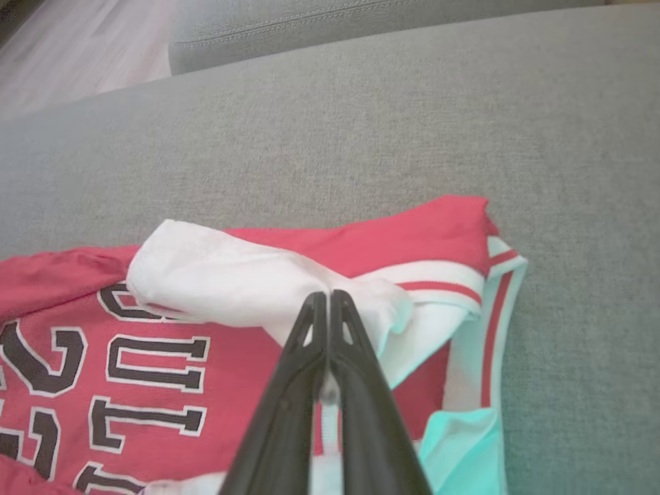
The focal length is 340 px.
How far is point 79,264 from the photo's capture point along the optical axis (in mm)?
186

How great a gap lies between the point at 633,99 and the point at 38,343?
36.5cm

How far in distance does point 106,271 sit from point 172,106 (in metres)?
0.17

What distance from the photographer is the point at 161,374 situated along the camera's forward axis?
163mm

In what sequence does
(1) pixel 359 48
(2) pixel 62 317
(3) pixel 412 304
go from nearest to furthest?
(3) pixel 412 304 < (2) pixel 62 317 < (1) pixel 359 48

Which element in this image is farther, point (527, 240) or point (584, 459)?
point (527, 240)

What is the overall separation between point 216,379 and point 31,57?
2.13m

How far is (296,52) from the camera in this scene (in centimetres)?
31.0

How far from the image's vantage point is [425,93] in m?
0.23

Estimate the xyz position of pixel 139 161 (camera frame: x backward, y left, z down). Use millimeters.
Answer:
(-259, 144, -65)

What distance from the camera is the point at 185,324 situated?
172mm

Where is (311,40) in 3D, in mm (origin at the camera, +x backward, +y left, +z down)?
(-423, 23, -248)

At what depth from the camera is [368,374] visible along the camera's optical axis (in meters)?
0.07

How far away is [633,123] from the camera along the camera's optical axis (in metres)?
0.18

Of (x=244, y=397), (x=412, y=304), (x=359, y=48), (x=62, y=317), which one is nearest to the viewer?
(x=412, y=304)

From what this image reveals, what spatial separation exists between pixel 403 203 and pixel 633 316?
112 millimetres

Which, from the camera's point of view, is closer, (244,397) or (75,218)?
(244,397)

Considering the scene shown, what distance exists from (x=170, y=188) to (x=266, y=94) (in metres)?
0.10

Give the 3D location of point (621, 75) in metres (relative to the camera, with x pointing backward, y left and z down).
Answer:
(-0.206, -0.175, -0.103)

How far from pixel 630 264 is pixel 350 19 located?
1.269 ft

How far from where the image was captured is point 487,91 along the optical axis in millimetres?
219

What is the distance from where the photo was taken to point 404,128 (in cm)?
21.5
